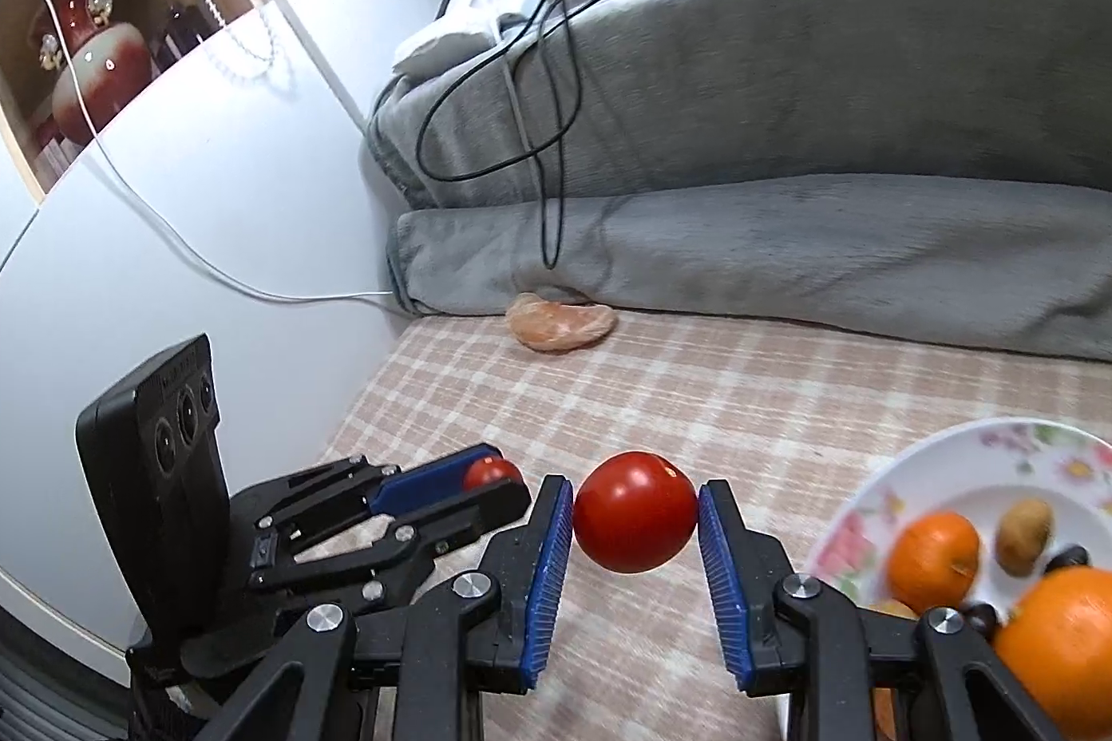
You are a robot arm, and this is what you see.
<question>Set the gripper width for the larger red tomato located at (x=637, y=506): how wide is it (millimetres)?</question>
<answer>~33 millimetres.</answer>
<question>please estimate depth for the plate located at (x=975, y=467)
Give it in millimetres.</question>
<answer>~164 millimetres.</answer>
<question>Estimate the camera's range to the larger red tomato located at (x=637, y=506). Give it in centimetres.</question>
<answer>~12.0 centimetres.</answer>
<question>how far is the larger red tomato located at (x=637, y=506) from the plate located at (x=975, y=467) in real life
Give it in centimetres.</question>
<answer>~14.8 centimetres.</answer>
